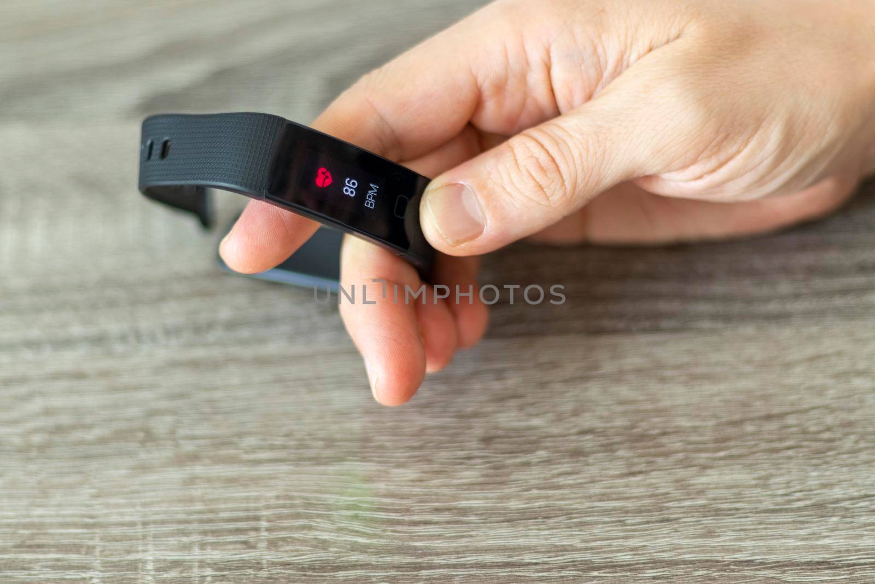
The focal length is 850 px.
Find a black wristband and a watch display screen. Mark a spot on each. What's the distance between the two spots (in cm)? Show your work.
Black wristband: at (284, 176), depth ~ 20.9 cm
Watch display screen: at (350, 188), depth ~ 21.8 cm
Difference across the image ~ 1.5 cm
Depth difference = 21.8 - 20.9 = 0.9 cm
Straight-line distance = sqrt(difference across the image**2 + depth difference**2) = sqrt(1.5**2 + 0.9**2) = 1.7 cm
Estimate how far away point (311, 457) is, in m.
0.247
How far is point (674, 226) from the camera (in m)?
0.282
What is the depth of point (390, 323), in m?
0.246
